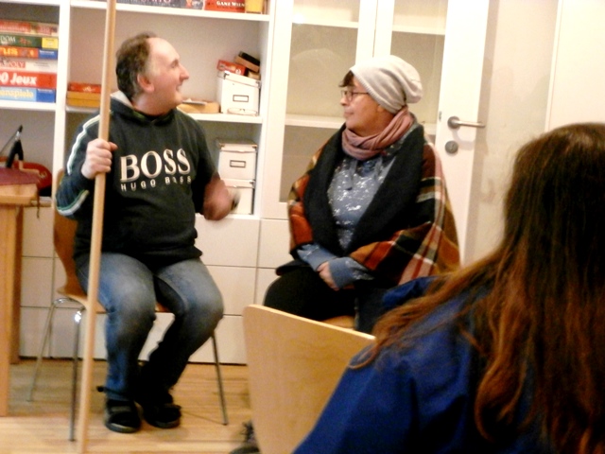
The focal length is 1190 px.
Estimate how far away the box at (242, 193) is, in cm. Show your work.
Edges: (238, 179), (238, 214)
Actual size ≈ 15.2 cm
Size in pixels = 214 - 179 = 35 px
Depth = focal length · actual size / size in pixels = 1190 · 15.2 / 35 = 516.8 cm
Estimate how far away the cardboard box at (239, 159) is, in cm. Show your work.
Edges: (217, 161), (256, 161)
Actual size ≈ 16.9 cm
Size in pixels = 256 - 217 = 39 px
Depth = focal length · actual size / size in pixels = 1190 · 16.9 / 39 = 515.7 cm
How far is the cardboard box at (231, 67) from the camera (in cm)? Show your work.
Edges: (216, 65), (246, 71)
Actual size ≈ 13.1 cm
Size in pixels = √((246 - 216)² + (71 - 65)²) = 31 px
Depth = focal length · actual size / size in pixels = 1190 · 13.1 / 31 = 502.9 cm
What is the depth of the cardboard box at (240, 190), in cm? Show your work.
Edges: (238, 179), (238, 214)
Actual size ≈ 15.3 cm
Size in pixels = 214 - 179 = 35 px
Depth = focal length · actual size / size in pixels = 1190 · 15.3 / 35 = 520.2 cm
